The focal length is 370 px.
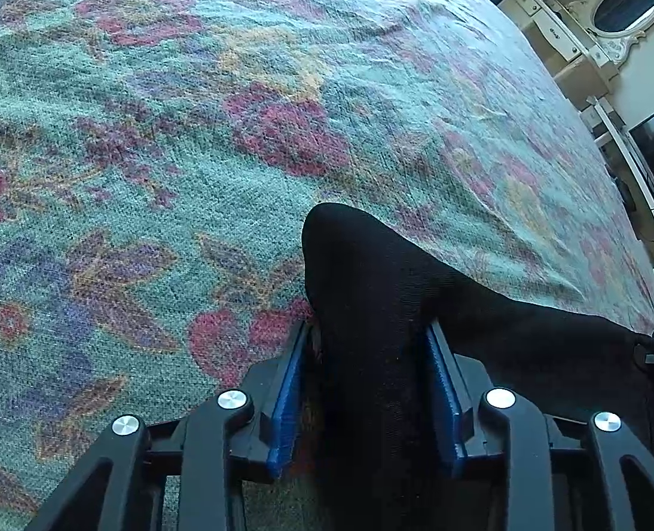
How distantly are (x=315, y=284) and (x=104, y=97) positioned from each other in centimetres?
11.9

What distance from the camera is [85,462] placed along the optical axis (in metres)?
0.06

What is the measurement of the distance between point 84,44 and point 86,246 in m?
0.11

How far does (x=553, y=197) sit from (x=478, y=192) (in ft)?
0.61

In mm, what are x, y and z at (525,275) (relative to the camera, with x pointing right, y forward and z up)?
(144, 239, -9)

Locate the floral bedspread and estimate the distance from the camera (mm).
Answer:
(136, 89), 133 mm

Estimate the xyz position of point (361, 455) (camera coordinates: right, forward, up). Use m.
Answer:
(0.009, 0.102, -0.059)

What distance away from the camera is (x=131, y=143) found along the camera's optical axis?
0.407 ft

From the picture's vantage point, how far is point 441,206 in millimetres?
216

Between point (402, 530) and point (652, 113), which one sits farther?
point (652, 113)

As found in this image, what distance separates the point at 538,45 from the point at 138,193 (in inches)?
113.87

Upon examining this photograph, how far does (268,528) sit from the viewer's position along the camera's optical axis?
0.09 m

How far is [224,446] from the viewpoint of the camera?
0.07 metres

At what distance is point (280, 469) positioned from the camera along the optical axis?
7.1 cm

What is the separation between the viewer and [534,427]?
64 mm

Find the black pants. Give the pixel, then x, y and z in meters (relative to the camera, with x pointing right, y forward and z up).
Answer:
[393,292], at (0.020, 0.111, -0.009)

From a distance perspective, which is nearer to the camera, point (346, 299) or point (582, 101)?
point (346, 299)

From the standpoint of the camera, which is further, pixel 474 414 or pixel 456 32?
pixel 456 32

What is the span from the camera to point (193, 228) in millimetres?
125
